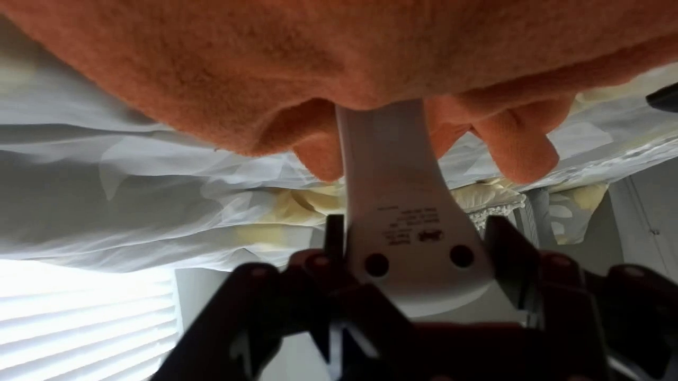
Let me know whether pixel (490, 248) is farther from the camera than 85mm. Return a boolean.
true
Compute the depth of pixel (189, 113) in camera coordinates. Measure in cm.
12.7
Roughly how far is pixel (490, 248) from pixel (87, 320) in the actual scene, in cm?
108.4
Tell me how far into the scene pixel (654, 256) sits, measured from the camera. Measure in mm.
1867
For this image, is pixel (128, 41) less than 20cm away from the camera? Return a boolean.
true
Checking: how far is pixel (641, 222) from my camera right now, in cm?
190.6
